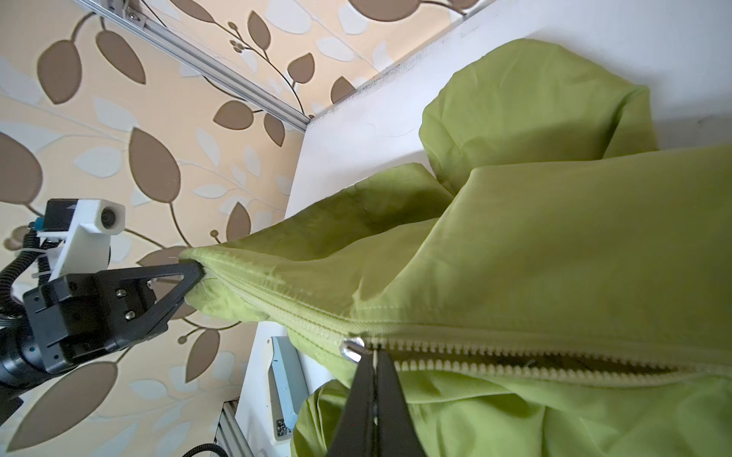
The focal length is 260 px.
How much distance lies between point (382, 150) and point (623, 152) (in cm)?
31.0

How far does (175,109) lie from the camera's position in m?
0.586

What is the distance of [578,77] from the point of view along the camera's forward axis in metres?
0.220

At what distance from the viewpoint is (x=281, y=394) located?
1.325ft

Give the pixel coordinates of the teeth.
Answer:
(515,371)

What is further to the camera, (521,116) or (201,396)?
(201,396)

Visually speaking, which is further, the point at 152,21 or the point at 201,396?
the point at 201,396

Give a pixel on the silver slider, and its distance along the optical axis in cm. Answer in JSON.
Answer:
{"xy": [353, 347], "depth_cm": 10.5}

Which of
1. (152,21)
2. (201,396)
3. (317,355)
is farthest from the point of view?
(201,396)

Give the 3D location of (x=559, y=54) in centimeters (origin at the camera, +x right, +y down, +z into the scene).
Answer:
(16.7, -14.4, 23.3)

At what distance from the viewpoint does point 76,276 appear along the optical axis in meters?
0.216

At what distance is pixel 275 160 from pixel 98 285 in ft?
1.824

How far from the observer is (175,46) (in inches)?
22.52

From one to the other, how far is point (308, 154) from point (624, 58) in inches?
23.23

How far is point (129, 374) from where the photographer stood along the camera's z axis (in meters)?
0.525

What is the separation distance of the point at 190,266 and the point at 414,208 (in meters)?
0.246

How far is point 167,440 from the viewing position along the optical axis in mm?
564

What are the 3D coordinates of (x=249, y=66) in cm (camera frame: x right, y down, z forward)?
(-30.1, -34.9, 60.9)

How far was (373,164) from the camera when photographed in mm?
445
